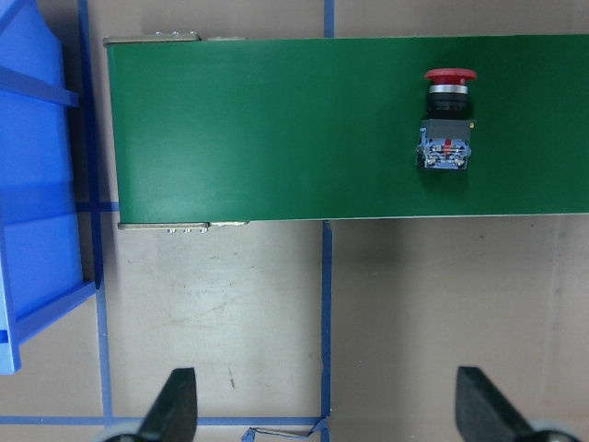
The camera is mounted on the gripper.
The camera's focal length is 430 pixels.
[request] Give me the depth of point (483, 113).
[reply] 14.3 inches
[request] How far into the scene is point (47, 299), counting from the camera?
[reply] 14.9 inches
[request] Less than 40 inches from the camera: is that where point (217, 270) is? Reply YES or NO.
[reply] YES
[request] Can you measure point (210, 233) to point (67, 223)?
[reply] 5.4 inches
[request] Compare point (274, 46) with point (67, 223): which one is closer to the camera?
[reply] point (274, 46)
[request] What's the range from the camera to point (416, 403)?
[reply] 18.4 inches
